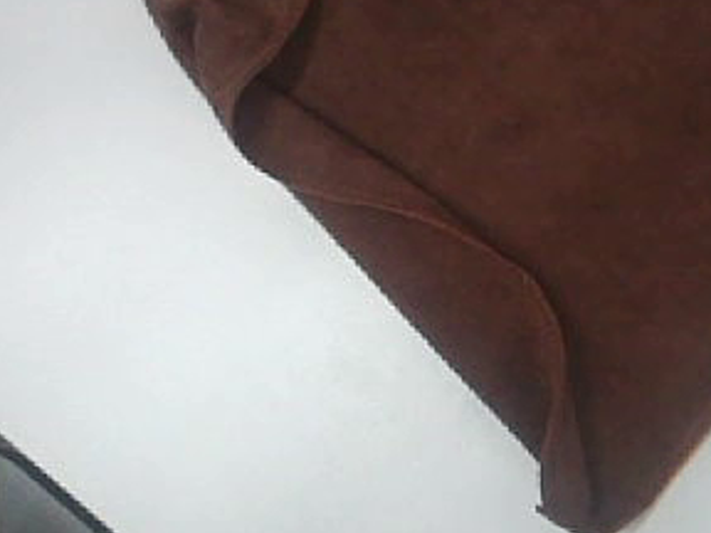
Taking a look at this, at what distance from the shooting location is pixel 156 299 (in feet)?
1.423

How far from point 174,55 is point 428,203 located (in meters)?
0.112

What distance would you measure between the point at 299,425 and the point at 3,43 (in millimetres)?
184

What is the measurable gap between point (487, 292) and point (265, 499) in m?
0.101

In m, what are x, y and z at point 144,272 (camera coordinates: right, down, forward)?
(-0.074, 0.002, 0.436)

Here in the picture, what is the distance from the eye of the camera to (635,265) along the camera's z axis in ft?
1.254

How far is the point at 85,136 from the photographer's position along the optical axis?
451 millimetres

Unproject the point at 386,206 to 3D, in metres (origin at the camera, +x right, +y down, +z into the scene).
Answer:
(0.010, -0.020, 0.411)

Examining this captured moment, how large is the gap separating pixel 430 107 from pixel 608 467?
13.0cm

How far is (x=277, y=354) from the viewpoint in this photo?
0.418m

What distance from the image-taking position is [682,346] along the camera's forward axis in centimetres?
37.6

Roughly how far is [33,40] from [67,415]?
138 millimetres

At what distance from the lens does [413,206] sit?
0.407 meters

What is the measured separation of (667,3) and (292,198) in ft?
0.459

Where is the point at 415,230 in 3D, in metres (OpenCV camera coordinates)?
(0.020, -0.012, 0.407)

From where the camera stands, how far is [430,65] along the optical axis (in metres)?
0.410

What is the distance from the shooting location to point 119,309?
0.438 metres

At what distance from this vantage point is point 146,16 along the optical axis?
0.451m
